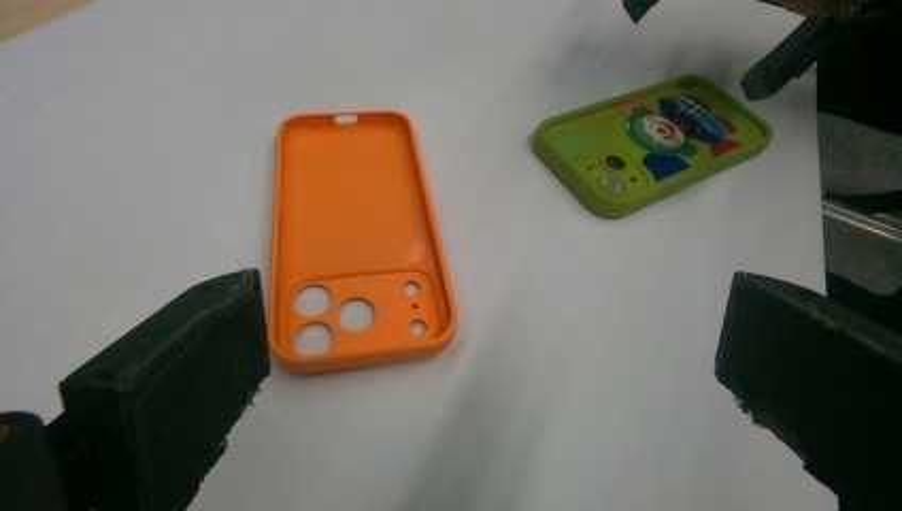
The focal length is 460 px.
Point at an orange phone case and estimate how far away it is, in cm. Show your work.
Position in the image: (354, 239)
Edge pixels: (273, 249), (437, 226)
Size in the image = √((437 - 273)² + (249 - 226)²) = 166 px
Physical size ≈ 7.7 cm
Distance from the camera = focal length · physical size / size in the image = 460 · 7.7 / 166 = 21.3 cm
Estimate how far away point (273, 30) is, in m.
0.330
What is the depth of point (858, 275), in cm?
114.2
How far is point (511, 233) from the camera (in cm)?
24.1
